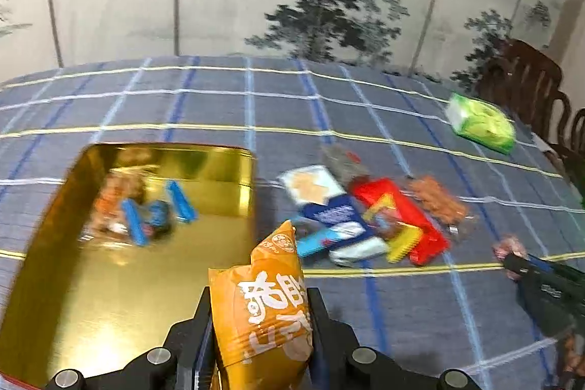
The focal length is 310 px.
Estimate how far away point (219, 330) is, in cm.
8.8
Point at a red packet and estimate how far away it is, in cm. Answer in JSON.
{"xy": [432, 244], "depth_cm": 30.5}
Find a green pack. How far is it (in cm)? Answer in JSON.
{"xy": [477, 120], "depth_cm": 47.9}
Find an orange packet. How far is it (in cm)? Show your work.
Location: (260, 313)
Edge pixels: (214, 329), (311, 329)
Span in the image = 311 − 214 = 97 px
Real span ≈ 2.9 cm
Depth = focal length × real span ÷ span in the image = 310 × 2.9 ÷ 97 = 9.3 cm
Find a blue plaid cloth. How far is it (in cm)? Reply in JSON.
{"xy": [243, 104], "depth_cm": 48.4}
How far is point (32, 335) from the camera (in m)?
0.200
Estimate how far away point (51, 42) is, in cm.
98.5
